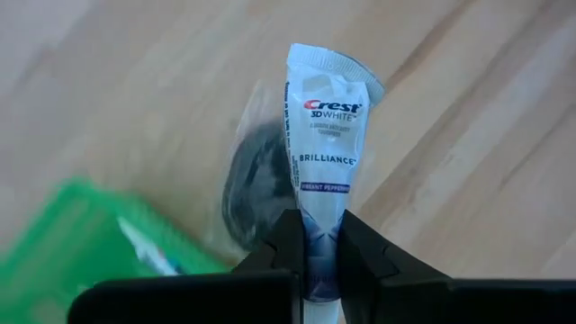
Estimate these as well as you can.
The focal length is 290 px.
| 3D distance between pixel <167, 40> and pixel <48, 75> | 86 millimetres |
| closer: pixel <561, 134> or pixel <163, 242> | pixel <163, 242> |
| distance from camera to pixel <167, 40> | 202 millimetres |
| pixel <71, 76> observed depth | 200 millimetres |
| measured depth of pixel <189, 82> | 204 millimetres |
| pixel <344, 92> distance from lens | 93 millimetres |
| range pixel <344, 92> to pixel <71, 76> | 204 millimetres |
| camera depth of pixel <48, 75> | 199 millimetres |
